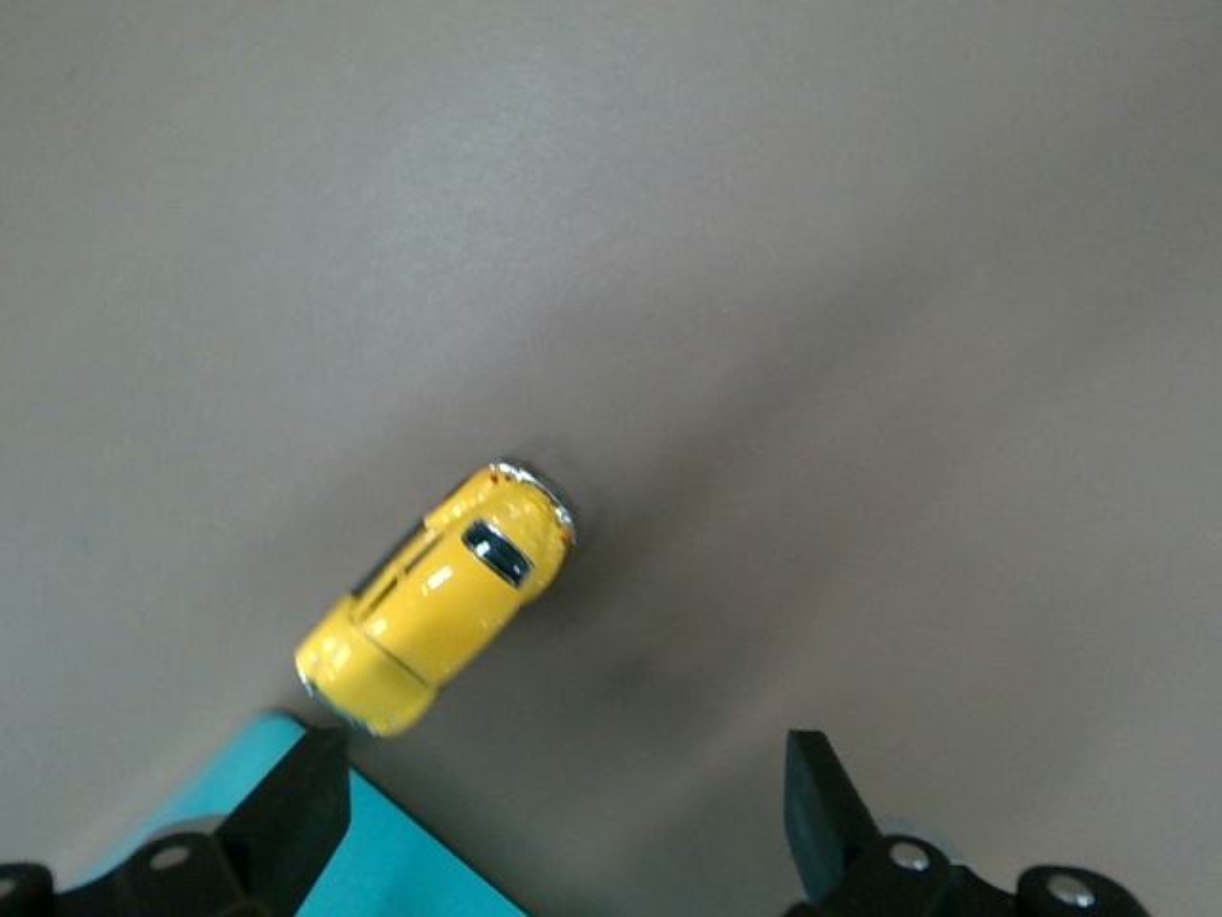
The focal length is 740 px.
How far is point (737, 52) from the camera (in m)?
0.246
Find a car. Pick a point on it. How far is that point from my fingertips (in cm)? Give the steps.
Where the fingertips would meet: at (570, 746), depth ≈ 16.4 cm
Car: at (440, 602), depth ≈ 23.6 cm
Forward = object depth - fingertip depth = 23.6 - 16.4 = 7.2 cm
Right of the fingertips ≈ -4.6 cm
Down from the fingertips ≈ -1.9 cm
Total distance = √(forward² + right² + down²) = √(7.2² + (-4.6)² + (-1.9)²) = 8.8 cm
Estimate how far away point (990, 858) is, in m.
0.326
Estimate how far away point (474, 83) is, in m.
0.239
